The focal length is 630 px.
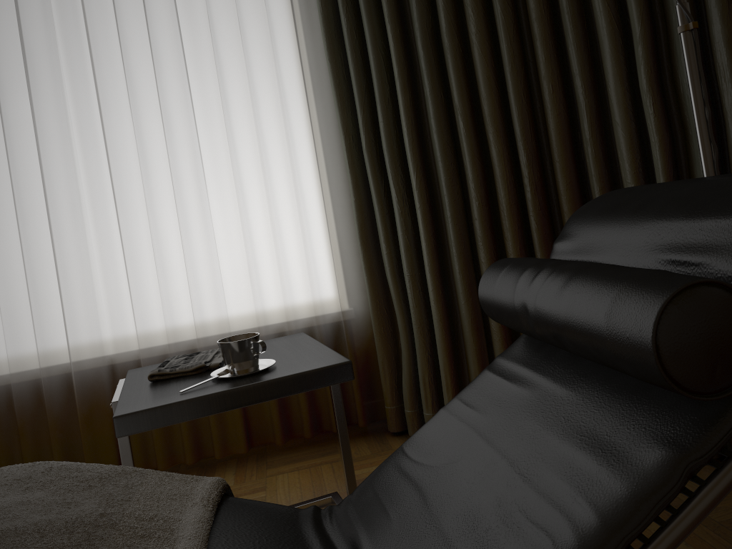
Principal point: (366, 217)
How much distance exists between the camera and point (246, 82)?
2.41 m

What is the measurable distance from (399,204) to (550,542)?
5.14ft

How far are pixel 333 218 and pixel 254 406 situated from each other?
774mm

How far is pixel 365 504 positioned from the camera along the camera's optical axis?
107cm

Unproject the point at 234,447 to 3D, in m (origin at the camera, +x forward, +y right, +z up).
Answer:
(2.35, -0.49, -0.86)

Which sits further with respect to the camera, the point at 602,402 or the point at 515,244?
the point at 515,244

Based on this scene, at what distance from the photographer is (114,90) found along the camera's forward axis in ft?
7.64

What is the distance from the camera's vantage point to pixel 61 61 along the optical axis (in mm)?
2321

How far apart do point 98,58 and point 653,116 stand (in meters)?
1.88

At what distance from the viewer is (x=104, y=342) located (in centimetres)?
232

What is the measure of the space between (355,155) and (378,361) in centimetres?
78

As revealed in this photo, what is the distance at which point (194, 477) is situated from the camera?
3.59 ft

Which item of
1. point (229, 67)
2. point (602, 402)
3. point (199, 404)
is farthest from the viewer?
point (229, 67)

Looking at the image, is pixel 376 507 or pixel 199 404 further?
pixel 199 404

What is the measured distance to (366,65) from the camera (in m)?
2.28

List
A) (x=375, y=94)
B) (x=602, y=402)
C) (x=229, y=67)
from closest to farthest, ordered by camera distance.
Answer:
(x=602, y=402) < (x=375, y=94) < (x=229, y=67)

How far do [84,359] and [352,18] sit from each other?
1.56m

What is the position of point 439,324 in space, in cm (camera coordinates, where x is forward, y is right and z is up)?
(212, 25, -36)

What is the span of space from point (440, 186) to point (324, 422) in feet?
3.40

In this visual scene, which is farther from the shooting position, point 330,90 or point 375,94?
point 330,90

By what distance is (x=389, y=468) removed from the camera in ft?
3.65

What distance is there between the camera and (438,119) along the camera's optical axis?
6.84 feet

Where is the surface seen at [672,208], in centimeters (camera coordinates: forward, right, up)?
(91, 44, 1)
